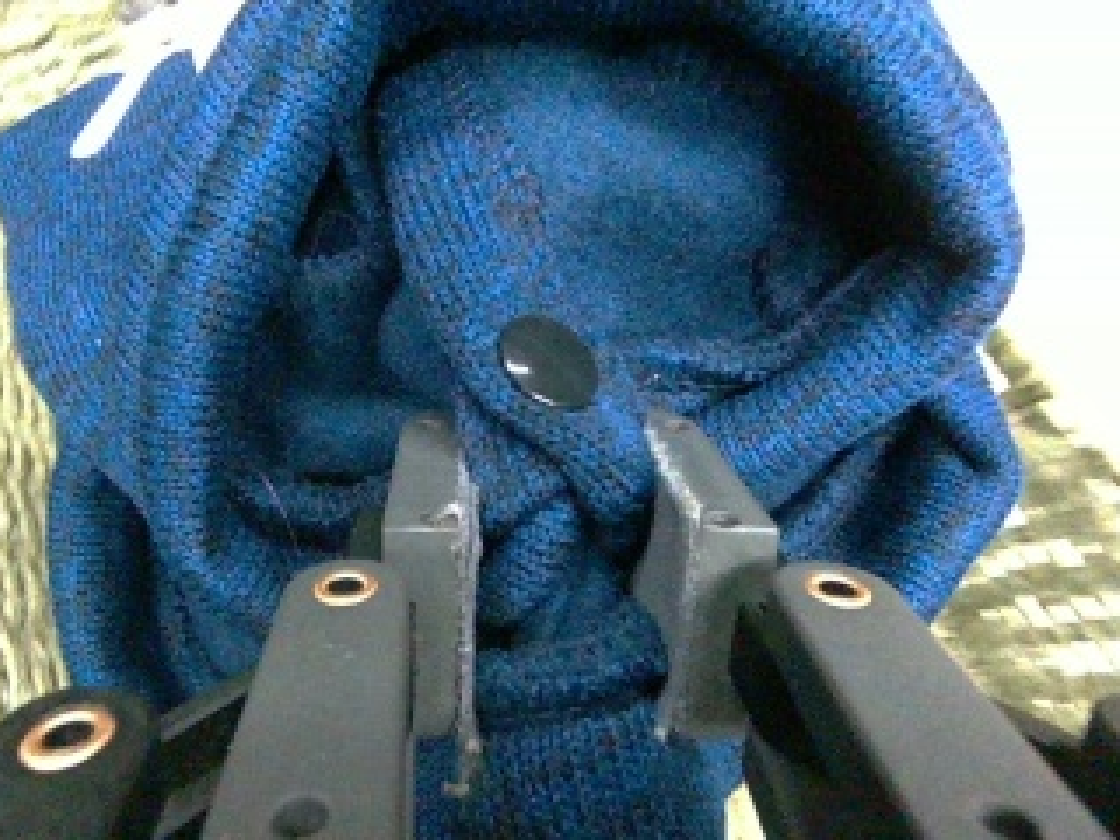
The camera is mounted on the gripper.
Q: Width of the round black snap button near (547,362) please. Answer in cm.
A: Somewhere near 1.1cm.
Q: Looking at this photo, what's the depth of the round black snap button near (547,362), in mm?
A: The depth is 92mm.
